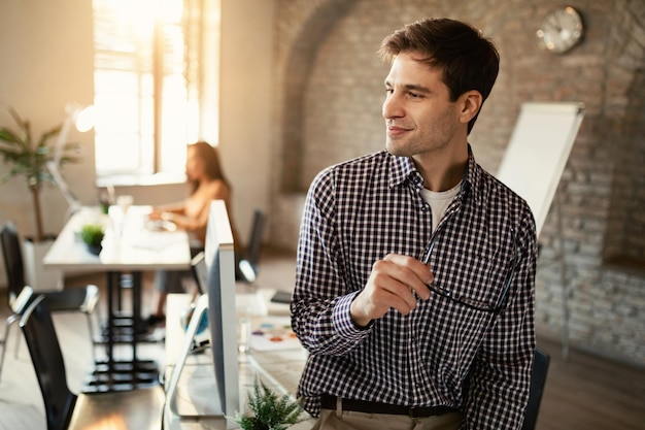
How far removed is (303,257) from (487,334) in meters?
0.47

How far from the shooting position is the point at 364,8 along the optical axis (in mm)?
6652

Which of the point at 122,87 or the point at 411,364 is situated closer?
the point at 411,364

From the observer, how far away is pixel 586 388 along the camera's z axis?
4.09 meters

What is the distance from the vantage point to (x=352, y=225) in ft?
4.75

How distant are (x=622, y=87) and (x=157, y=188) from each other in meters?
4.21

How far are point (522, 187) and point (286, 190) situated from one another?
11.5 feet

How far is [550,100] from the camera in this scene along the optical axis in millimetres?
4852

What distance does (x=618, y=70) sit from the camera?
177 inches

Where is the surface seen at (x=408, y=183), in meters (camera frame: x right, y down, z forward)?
(0.19, -0.07, 1.47)

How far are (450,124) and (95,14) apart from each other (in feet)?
17.9

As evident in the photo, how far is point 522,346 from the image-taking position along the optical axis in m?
1.50

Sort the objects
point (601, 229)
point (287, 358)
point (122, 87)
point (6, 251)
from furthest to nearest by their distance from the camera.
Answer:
point (122, 87)
point (601, 229)
point (6, 251)
point (287, 358)

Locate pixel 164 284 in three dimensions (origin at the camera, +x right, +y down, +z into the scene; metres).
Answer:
(-1.12, 0.49, 4.63)

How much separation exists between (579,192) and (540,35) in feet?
3.91

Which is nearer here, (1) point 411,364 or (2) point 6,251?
(1) point 411,364

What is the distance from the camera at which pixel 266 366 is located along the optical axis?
2.07 m

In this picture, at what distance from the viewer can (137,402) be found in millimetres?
2510

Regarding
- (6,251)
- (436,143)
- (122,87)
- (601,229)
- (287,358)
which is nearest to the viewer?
(436,143)

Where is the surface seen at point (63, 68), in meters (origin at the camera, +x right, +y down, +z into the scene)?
(-2.22, -1.25, 5.59)

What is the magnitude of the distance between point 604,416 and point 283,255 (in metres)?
3.94

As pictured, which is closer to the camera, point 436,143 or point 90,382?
point 436,143

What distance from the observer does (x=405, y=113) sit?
1.39 metres
